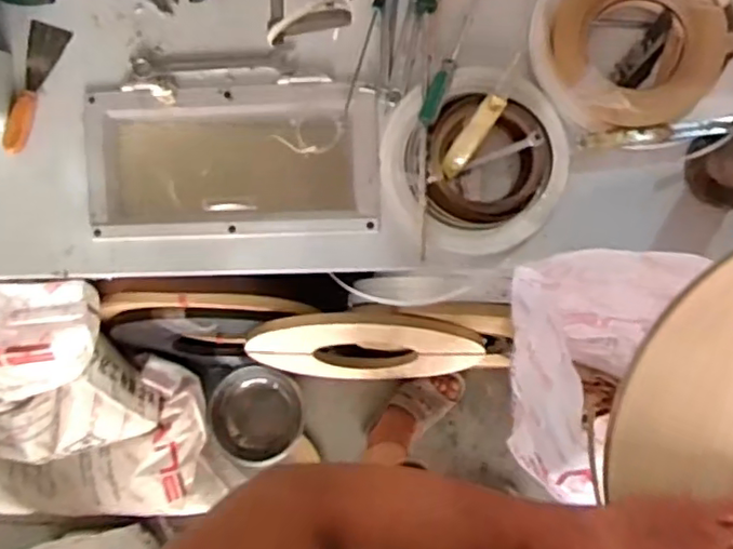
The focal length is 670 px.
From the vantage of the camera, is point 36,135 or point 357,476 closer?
point 357,476

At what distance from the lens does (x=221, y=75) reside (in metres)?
0.858

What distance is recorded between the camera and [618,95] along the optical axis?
2.582 ft

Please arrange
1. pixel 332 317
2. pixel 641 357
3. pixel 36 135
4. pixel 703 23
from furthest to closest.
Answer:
pixel 332 317 → pixel 36 135 → pixel 703 23 → pixel 641 357

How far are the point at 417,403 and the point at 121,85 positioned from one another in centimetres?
85.1

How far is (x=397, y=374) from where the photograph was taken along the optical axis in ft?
4.503

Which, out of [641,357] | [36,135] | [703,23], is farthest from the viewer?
[36,135]

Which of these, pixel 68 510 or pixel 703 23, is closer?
pixel 703 23

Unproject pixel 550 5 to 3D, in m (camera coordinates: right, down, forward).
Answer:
(0.222, -0.323, 0.802)

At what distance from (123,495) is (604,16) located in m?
1.215

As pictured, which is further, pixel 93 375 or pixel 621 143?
pixel 93 375

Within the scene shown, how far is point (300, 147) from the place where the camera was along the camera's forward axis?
2.778 ft

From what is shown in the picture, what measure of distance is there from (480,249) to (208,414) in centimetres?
82.0

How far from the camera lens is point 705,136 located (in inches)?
31.59

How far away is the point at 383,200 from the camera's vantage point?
2.775 ft

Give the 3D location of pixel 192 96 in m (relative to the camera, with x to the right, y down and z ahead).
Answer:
(-0.223, -0.229, 0.857)

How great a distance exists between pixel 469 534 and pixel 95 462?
42.58 inches

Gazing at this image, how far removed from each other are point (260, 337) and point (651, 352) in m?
0.792

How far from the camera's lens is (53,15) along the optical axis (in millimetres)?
859

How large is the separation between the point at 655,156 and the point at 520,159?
0.164 meters

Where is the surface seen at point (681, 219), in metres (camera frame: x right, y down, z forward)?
(0.391, -0.068, 0.827)

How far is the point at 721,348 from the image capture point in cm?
51.2

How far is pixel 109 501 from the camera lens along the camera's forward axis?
134.9 centimetres
